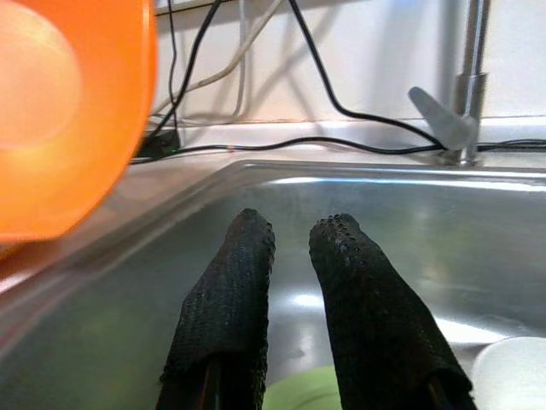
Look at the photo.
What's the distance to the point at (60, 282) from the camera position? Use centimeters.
22.4cm
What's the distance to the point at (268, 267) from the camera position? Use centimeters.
8.2cm
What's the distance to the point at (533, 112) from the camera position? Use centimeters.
36.7cm
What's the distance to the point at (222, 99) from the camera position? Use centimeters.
52.1cm
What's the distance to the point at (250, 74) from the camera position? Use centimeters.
48.7cm
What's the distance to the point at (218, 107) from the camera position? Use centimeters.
53.1cm
